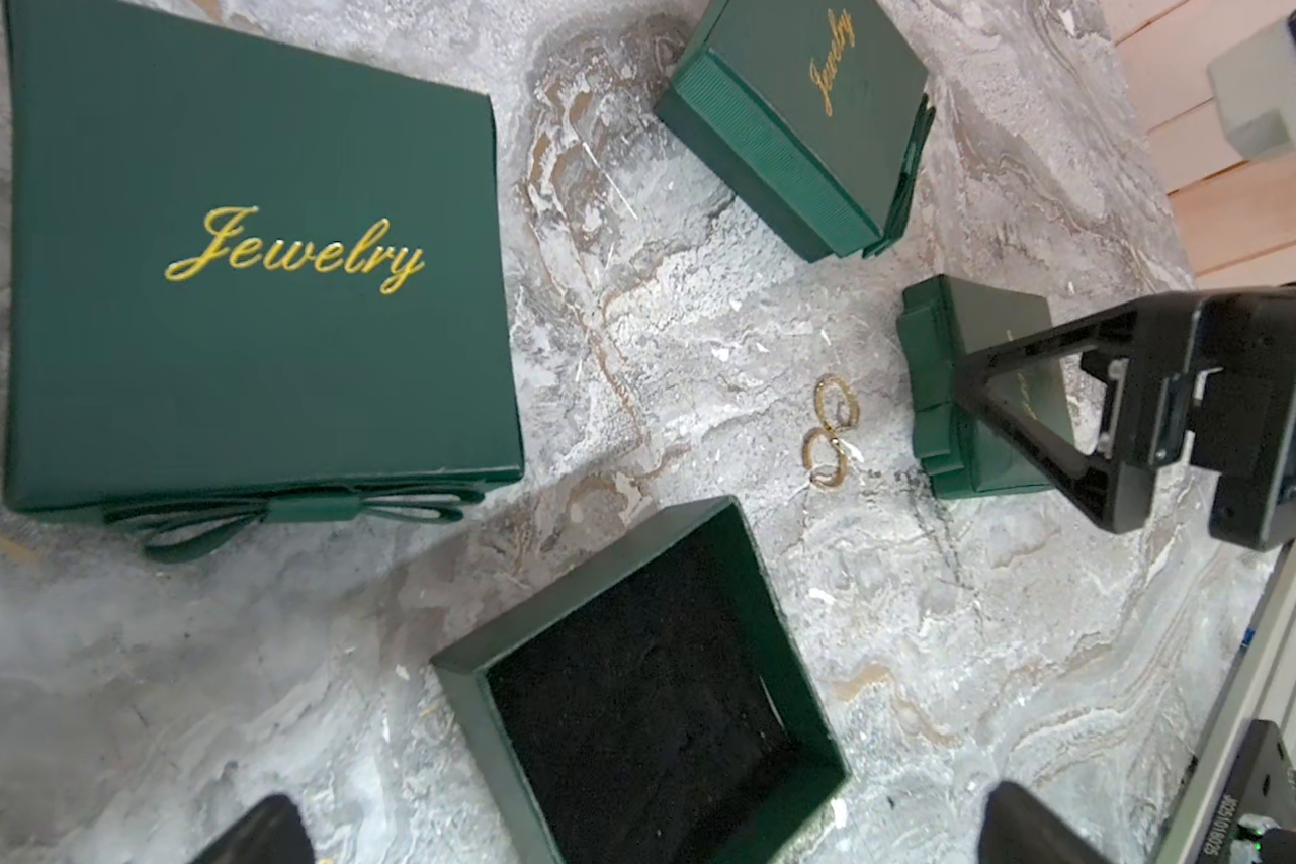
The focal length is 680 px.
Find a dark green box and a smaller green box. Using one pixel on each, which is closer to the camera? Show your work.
Dark green box: at (266, 350), depth: about 12.2 cm
Smaller green box: at (960, 316), depth: about 26.9 cm
Comparison: 12.2 < 26.9
Closer to the camera: dark green box
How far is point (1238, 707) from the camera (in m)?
0.406
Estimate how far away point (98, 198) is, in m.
0.112
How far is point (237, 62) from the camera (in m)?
0.128
